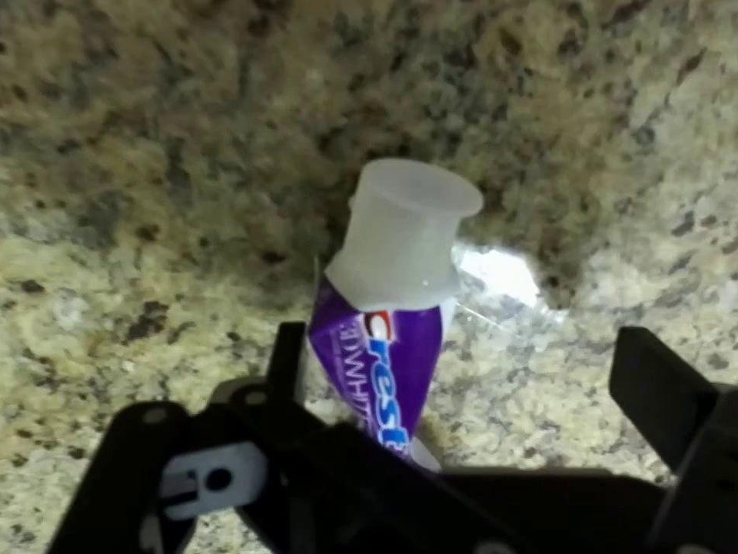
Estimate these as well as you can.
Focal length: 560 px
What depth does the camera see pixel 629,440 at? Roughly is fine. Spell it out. twenty centimetres
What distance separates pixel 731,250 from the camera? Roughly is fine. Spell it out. seventeen centimetres
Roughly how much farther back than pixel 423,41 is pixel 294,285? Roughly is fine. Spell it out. three centimetres
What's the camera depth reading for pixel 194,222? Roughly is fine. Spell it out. seventeen centimetres
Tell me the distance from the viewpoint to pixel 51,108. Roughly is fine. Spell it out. sixteen centimetres
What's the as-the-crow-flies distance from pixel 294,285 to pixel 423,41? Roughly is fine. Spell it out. eight centimetres
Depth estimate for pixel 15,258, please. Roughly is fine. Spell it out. seventeen centimetres
